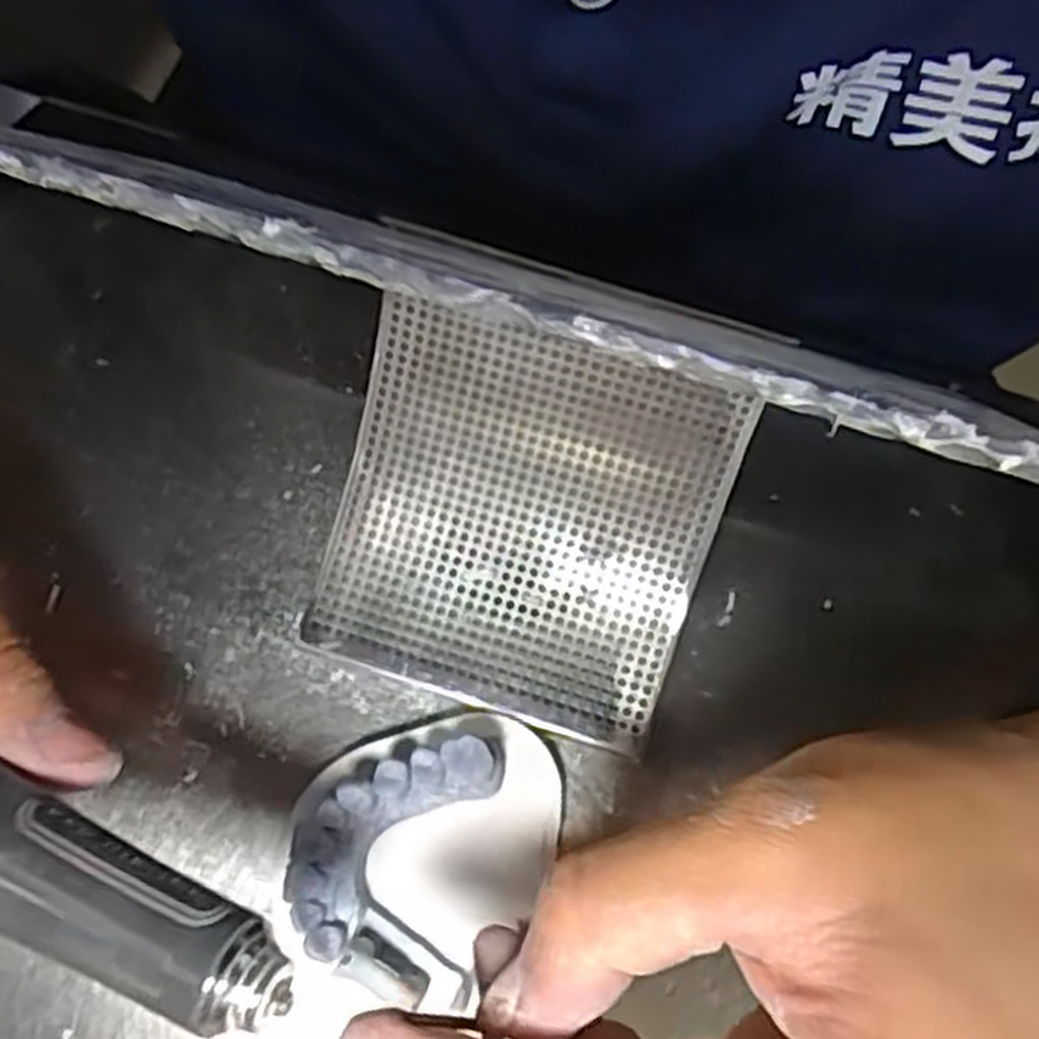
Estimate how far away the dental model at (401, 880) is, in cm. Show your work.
Endpoints: (448, 712), (448, 1015)
True size ~ 7.4 cm
Size in the image = 1015 - 712 = 303 px
Focal length ~ 990 px
Distance from the camera = focal length * true size / size in the image = 990 * 7.4 / 303 = 24.2 cm
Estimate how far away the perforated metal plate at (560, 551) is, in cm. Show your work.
Endpoints: (350, 466), (701, 576)
True size ~ 9.7 cm
Size in the image = sqrt((701 - 350)**2 + (576 - 466)**2) = 368 px
Distance from the camera = focal length * true size / size in the image = 990 * 9.7 / 368 = 26.1 cm
